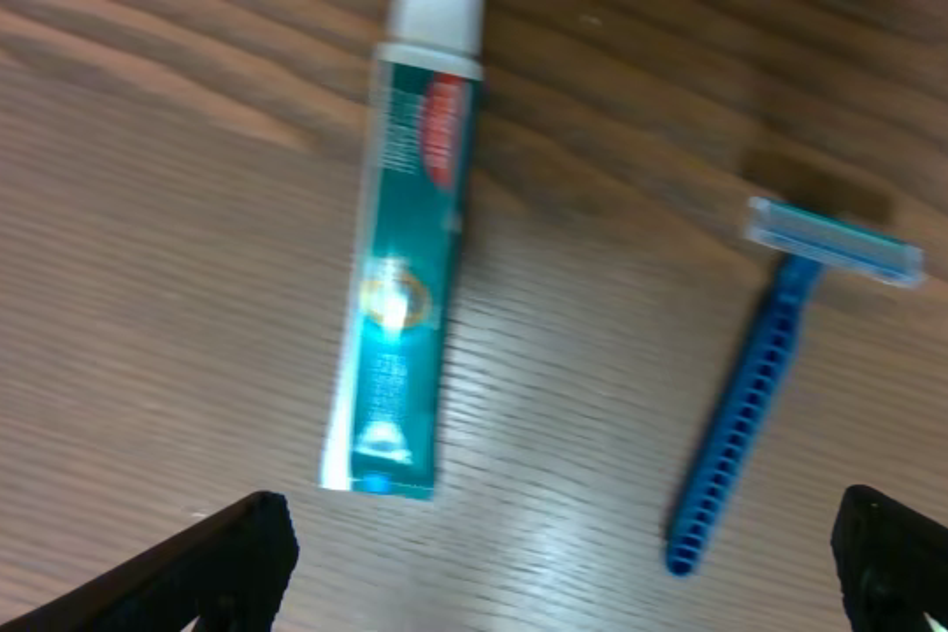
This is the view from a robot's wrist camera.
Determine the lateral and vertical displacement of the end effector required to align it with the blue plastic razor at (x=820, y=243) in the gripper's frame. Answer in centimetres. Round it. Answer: right 7 / up 3
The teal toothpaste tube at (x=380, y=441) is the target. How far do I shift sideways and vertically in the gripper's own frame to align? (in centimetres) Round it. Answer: left 5 / down 3
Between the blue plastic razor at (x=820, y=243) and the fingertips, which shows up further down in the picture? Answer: the fingertips
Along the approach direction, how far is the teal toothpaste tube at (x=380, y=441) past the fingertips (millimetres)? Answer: 58
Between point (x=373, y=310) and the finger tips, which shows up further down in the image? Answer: the finger tips
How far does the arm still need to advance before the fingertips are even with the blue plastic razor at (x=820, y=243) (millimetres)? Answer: 61
